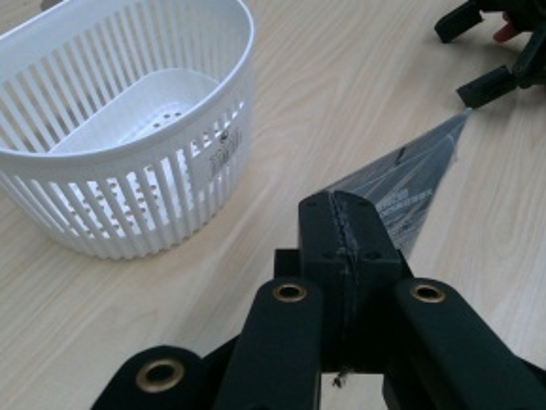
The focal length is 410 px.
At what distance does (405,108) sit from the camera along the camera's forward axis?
0.336 meters

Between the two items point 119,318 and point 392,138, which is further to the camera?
point 392,138

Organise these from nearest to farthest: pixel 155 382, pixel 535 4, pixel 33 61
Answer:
pixel 155 382, pixel 33 61, pixel 535 4

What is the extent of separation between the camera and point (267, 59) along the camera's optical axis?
36.8 centimetres

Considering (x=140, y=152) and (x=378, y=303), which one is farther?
(x=140, y=152)

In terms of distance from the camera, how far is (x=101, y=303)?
235mm

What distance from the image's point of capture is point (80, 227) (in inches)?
8.39

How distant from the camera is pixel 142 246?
0.237 metres

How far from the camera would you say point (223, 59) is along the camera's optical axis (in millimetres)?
279

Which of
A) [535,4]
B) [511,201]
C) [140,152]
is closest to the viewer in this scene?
[140,152]

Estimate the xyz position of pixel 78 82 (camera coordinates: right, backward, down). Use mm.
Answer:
(-119, -256, -76)

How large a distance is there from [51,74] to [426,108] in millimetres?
274

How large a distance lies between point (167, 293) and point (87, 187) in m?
0.084

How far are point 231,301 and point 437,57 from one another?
0.303 meters

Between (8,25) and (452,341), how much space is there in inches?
18.34

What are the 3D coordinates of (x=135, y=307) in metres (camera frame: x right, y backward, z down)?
(-0.077, -0.233, 0.057)

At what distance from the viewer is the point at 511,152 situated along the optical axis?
0.310 metres

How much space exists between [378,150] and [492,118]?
0.111m

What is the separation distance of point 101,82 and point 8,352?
167 millimetres

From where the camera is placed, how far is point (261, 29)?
1.298ft

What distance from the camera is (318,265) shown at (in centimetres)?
8.2

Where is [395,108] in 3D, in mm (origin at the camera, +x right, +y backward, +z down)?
(103, -336, -81)

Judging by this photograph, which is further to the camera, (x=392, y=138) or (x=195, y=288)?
(x=392, y=138)
